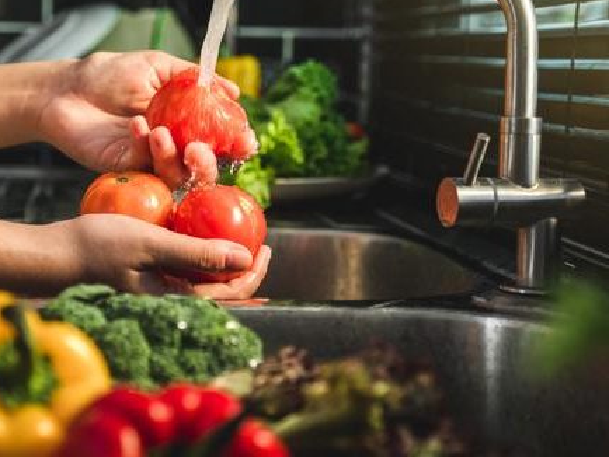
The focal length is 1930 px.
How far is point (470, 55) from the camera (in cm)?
168.9
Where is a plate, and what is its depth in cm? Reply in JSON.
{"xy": [63, 35], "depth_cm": 218.8}
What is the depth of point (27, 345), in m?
0.891
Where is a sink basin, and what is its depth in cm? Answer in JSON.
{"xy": [358, 268], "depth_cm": 160.9}
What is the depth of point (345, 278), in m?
1.616
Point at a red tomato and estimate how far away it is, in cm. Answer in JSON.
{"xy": [201, 117], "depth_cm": 138.3}
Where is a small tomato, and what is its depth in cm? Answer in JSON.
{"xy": [221, 222], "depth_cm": 133.1}
